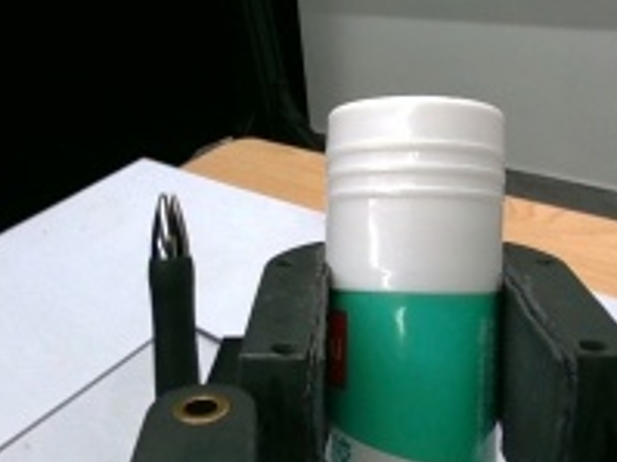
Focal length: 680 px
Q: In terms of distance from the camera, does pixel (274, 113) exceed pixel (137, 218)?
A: Yep.
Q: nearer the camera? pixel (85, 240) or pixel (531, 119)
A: Pixel (85, 240).
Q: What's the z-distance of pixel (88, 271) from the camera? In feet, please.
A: 1.4 feet.
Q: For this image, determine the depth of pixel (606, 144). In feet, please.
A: 4.5 feet.
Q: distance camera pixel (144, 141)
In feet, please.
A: 5.2 feet.
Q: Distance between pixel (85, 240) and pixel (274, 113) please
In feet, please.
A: 3.6 feet.
